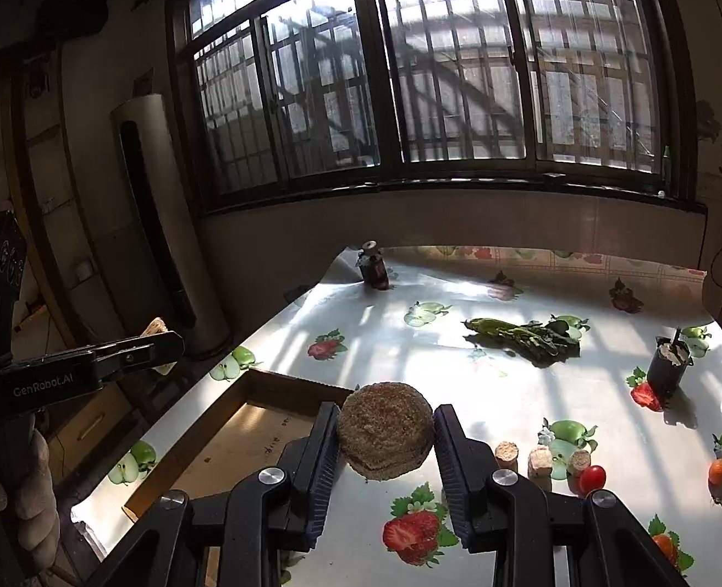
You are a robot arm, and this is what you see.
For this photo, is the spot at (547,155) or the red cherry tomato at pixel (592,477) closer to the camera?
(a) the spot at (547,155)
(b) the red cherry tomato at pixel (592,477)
(b)
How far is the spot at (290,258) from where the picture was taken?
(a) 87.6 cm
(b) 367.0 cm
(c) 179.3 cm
(c)
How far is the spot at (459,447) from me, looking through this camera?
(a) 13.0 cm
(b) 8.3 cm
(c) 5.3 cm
(b)
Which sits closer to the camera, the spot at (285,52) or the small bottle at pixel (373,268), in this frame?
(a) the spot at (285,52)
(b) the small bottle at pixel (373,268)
(b)
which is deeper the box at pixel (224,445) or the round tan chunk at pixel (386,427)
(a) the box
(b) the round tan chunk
(a)
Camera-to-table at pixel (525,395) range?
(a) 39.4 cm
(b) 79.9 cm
(a)
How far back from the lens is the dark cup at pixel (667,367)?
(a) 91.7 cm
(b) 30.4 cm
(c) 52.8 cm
(b)
